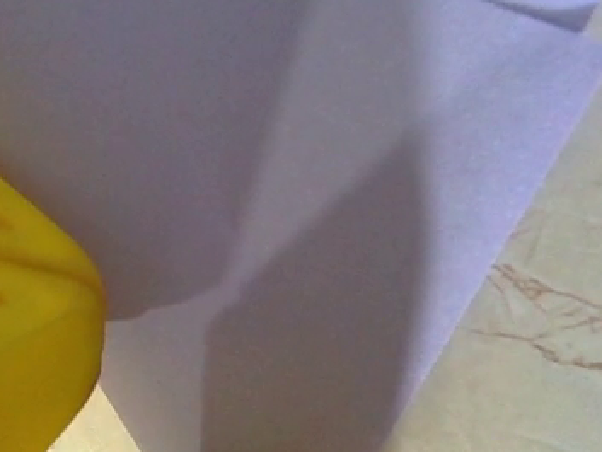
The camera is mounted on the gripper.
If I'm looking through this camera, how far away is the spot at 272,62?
That's 63 mm.
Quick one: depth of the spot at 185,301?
Looks like 76 mm.
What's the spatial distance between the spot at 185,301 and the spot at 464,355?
Around 31 mm, point to point.
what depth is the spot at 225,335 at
I'd estimate 76 mm.
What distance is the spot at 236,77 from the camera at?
Around 65 mm.
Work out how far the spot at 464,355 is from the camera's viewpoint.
I'd say 70 mm.
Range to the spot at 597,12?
Around 56 mm.
